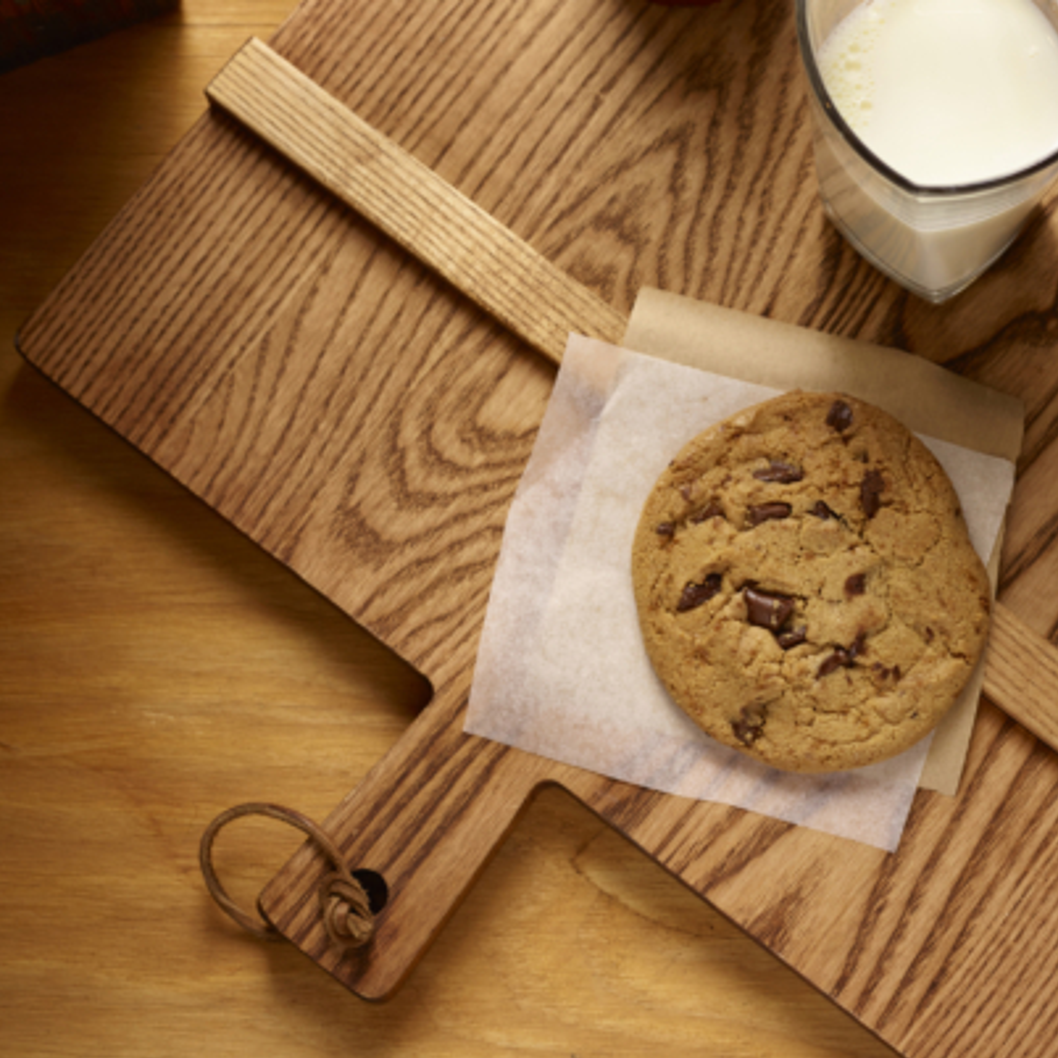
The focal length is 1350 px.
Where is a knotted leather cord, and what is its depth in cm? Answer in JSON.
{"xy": [330, 890], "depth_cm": 34.2}
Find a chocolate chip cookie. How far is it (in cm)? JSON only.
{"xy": [809, 582], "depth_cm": 34.6}
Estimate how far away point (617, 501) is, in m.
0.356
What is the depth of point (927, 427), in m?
0.357
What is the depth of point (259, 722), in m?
0.394
